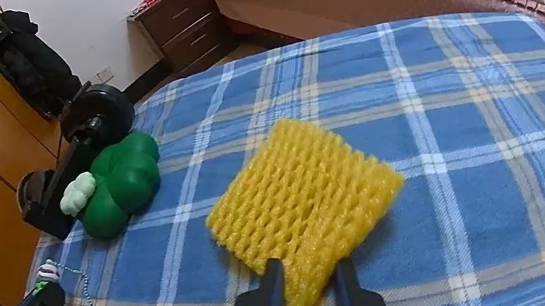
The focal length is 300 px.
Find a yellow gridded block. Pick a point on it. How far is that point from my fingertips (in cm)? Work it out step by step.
Where the fingertips would meet: at (310, 275), depth ≈ 12.9 cm
Yellow gridded block: at (307, 198), depth ≈ 13.3 cm
Forward = object depth − fingertip depth = 13.3 − 12.9 = 0.4 cm
Right of the fingertips ≈ -0.1 cm
Down from the fingertips ≈ -3.4 cm
Total distance = √(forward² + right² + down²) = √(0.4² + (-0.1)² + (-3.4)²) = 3.4 cm
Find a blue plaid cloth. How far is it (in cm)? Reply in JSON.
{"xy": [535, 228], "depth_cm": 10.8}
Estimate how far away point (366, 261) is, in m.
0.129
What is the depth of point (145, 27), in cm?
118.3
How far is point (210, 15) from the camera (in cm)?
134.9
